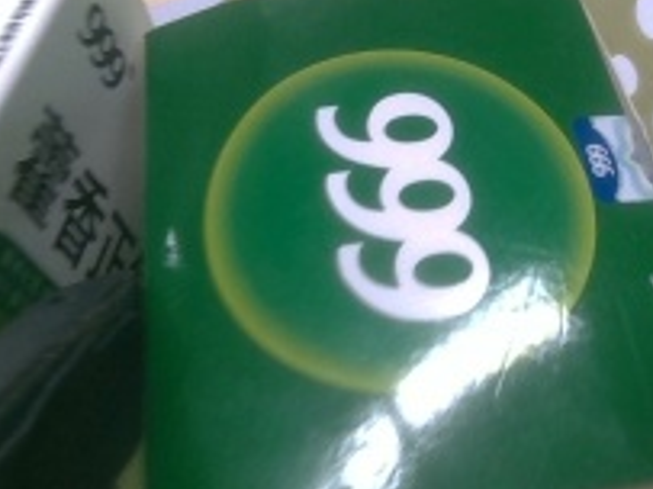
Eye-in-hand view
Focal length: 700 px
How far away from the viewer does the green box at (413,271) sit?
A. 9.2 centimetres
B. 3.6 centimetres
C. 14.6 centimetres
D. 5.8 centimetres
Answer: A
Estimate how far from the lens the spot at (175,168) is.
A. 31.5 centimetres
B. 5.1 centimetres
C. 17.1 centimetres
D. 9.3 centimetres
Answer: D
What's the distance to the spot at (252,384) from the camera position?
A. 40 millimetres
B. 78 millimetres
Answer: B
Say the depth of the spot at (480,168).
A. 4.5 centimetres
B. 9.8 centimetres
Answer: B
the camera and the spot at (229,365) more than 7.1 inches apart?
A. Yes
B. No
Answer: B
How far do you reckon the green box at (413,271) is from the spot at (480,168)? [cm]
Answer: 1.9 centimetres
